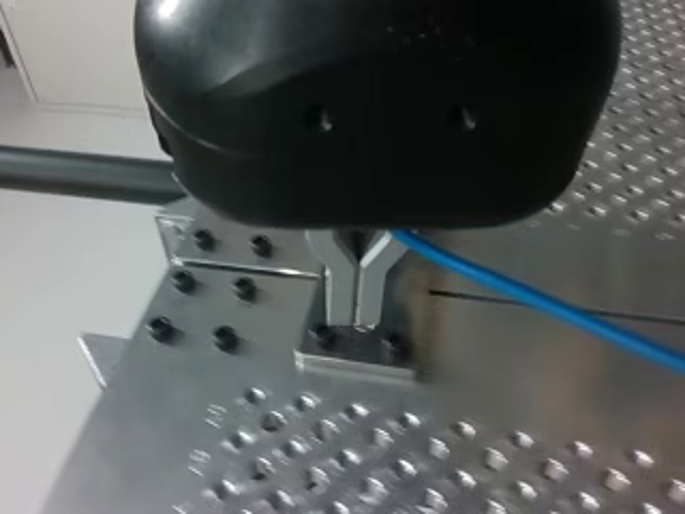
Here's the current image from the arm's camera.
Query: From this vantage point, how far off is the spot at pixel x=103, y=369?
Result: approximately 28.0 cm
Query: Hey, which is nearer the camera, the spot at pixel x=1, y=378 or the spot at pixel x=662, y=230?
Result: the spot at pixel x=662, y=230
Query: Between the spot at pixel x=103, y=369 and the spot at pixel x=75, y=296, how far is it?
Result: approximately 107.6 cm
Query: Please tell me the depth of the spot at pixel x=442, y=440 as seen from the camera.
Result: approximately 23.8 cm
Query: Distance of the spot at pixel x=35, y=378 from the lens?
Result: approximately 112.8 cm
